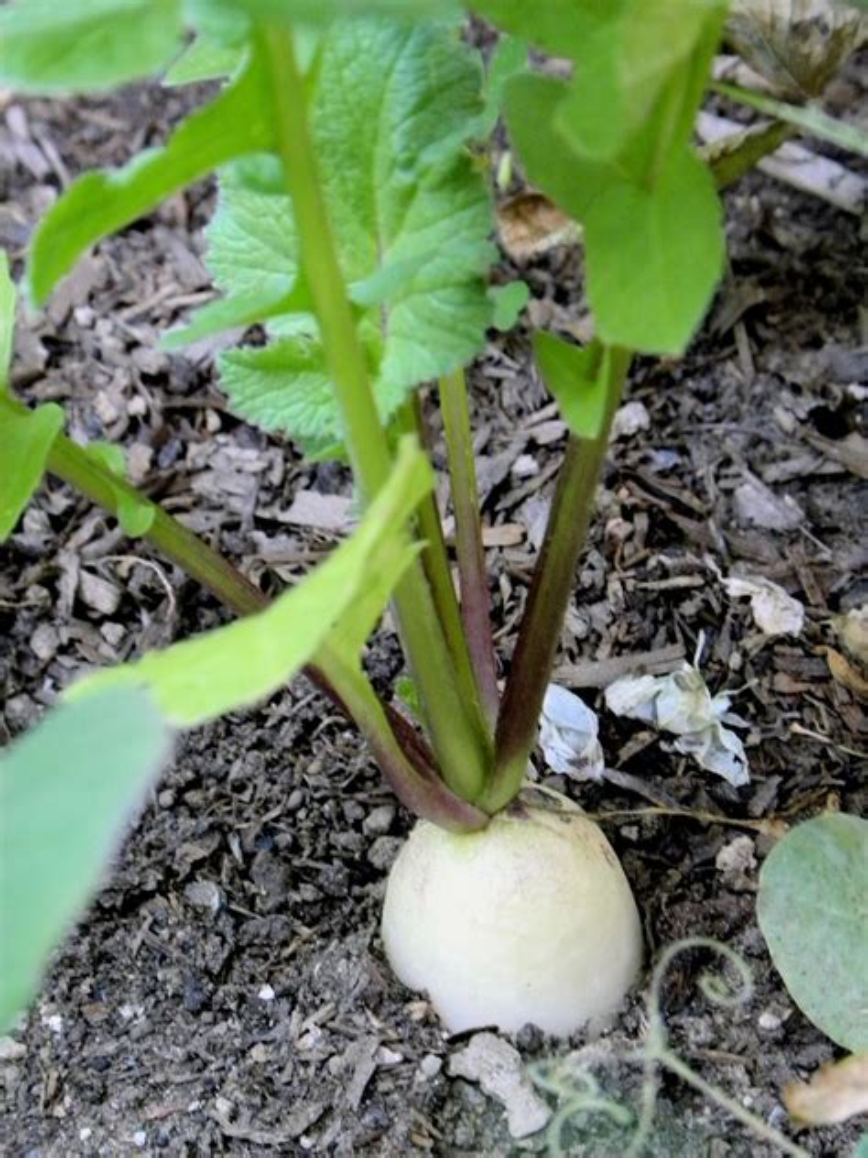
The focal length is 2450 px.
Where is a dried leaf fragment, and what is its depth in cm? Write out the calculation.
Pixel: (768, 605)
Edge pixels: (729, 576), (801, 631)
Apparent size = √((801 - 729)² + (631 - 576)²) = 91 px
Real size ≈ 2.7 cm
Distance from the camera = focal length · real size / apparent size = 2450 · 2.7 / 91 = 72.7 cm
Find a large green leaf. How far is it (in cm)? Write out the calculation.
Pixel: (376, 226)
Edge pixels: (306, 442), (427, 24)
Apparent size = √((427 - 306)² + (442 - 24)²) = 435 px
Real size ≈ 10.1 cm
Distance from the camera = focal length · real size / apparent size = 2450 · 10.1 / 435 = 56.9 cm
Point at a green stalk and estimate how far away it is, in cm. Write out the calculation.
Pixel: (363, 422)
Edge pixels: (264, 32), (467, 796)
Apparent size = √((467 - 264)² + (796 - 32)²) = 791 px
Real size ≈ 17.2 cm
Distance from the camera = focal length · real size / apparent size = 2450 · 17.2 / 791 = 53.3 cm
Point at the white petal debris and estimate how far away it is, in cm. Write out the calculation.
Pixel: (685, 717)
Edge pixels: (621, 677), (749, 777)
Apparent size = √((749 - 621)² + (777 - 677)²) = 162 px
Real size ≈ 4.6 cm
Distance from the camera = focal length · real size / apparent size = 2450 · 4.6 / 162 = 69.6 cm
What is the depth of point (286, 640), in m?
0.464
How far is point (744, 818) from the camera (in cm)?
68.3
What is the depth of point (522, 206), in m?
0.849
